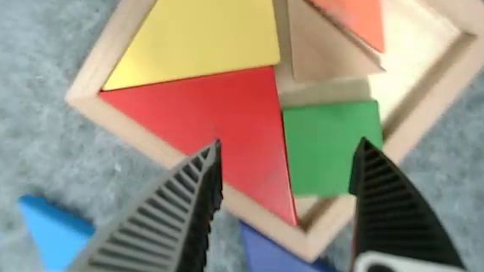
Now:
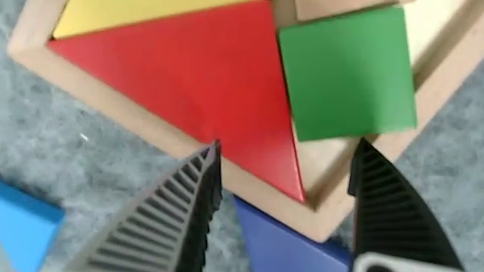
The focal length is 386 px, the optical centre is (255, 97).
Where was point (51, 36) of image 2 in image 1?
[102, 88]
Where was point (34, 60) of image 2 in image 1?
[86, 106]
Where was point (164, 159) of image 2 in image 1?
hidden
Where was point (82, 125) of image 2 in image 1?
[117, 158]
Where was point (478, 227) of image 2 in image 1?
hidden
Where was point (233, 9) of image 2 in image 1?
[246, 73]
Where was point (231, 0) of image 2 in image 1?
[244, 66]
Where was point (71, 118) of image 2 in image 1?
[109, 151]
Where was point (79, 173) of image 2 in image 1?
[110, 197]
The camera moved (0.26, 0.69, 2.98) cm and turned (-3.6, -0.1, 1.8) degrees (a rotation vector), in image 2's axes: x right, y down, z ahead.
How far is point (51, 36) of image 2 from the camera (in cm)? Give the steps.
Same point in image 1: (102, 88)
Lens distortion: small
With the camera's turn undone = (102, 88) rotated by (3.6, 0.1, -1.8) degrees = (102, 69)
Disparity in x = 102 - 51 = 51 px
Pixels from centre = 102 - 255 = -153 px
Depth = (focal length · move right - pixels from centre · move ahead) / disparity = (386 · 0.26 - (-153) · 2.98) / 51 = (100.36 - (-455.94)) / 51 = 556.3 / 51 = 10.9 cm
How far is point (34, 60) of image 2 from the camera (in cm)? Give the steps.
Same point in image 1: (86, 106)
Lens distortion: small
With the camera's turn undone = (86, 106) rotated by (3.6, 0.1, -1.8) degrees = (87, 87)
Disparity in x = 87 - 34 = 53 px
Pixels from centre = 87 - 255 = -168 px
Depth = (focal length · move right - pixels from centre · move ahead) / disparity = (386 · 0.26 - (-168) · 2.98) / 53 = (100.36 - (-500.64)) / 53 = 601 / 53 = 11.3 cm
